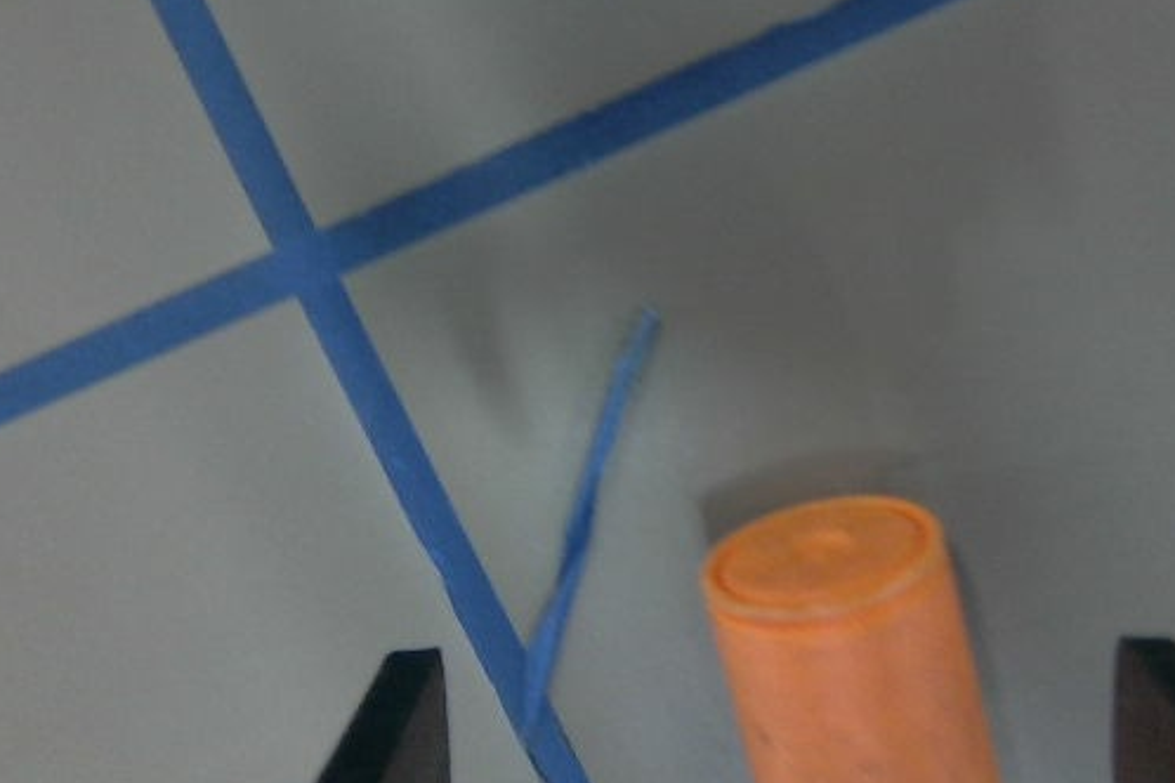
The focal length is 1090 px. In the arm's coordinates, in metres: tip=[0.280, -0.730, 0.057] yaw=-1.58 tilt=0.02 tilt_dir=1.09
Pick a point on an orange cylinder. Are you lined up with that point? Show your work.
Orange cylinder: at (857, 673)
Where the gripper would land: (762, 589)
Error right in the image ≈ 0.015 m
Error up in the image ≈ -0.012 m
Image right, in the arm's axes = (cos(yaw), sin(yaw)) = (cos(-1.58), sin(-1.58)) = (-0.009, -1.000)
Image up, in the arm's axes = (-sin(yaw), cos(yaw)) = (1.000, -0.009)
Move = error right × image right + error up × image up = 0.015 × (-0.009, -1.000) + (-0.012) × (1.000, -0.009) = (-0.012, -0.015) m
Goal = tip + move = (0.280, -0.730) + (-0.012, -0.015) = (0.268, -0.745) m
Distance to move = √((-0.012)² + (-0.015)²) = 0.019 m
Lined up (within 0.02 m)? 0.019 < 0.02, so yes
